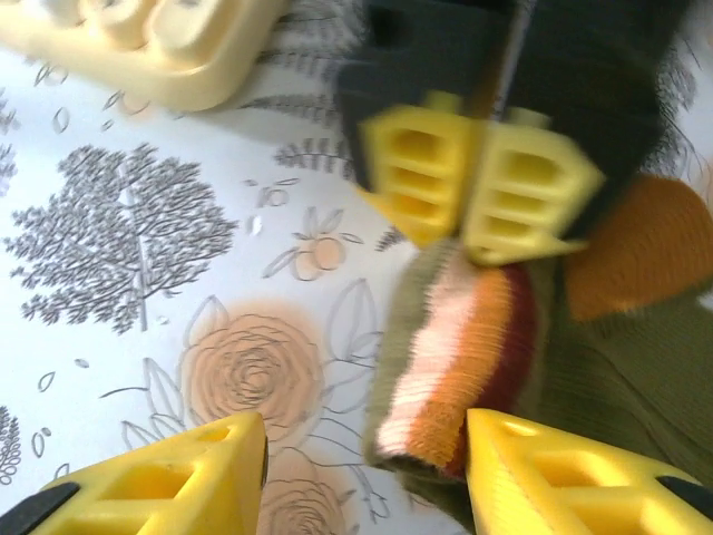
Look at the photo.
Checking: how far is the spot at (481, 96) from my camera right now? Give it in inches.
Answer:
I'd estimate 2.7in.
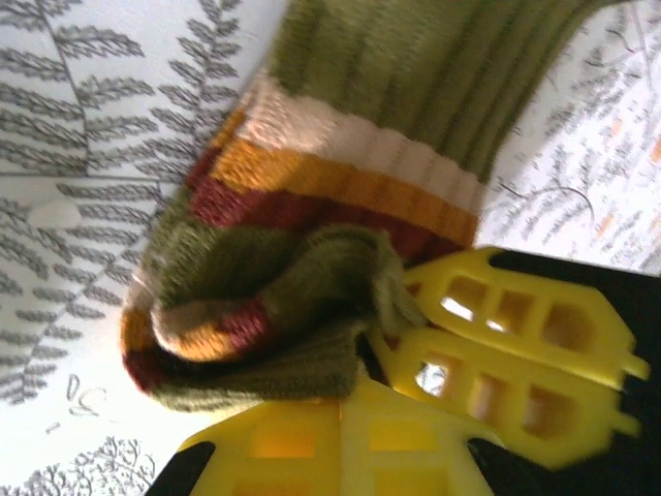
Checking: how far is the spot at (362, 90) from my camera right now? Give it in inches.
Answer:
I'd estimate 3.3in.
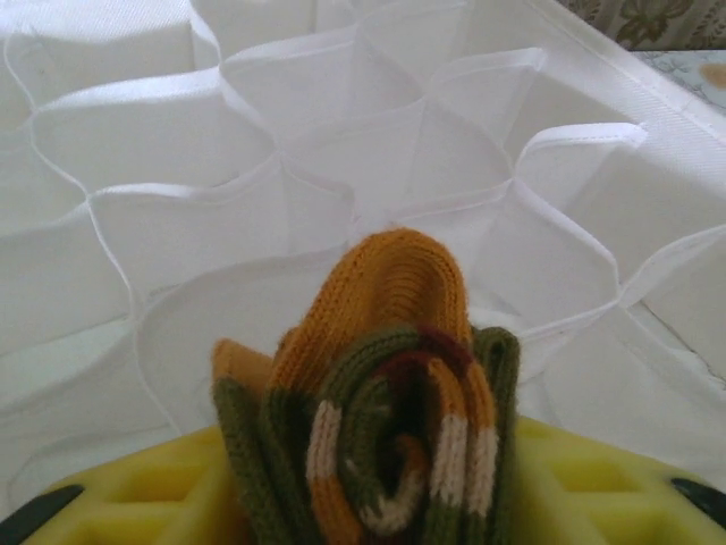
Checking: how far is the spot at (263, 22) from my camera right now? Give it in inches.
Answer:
I'd estimate 9.2in.
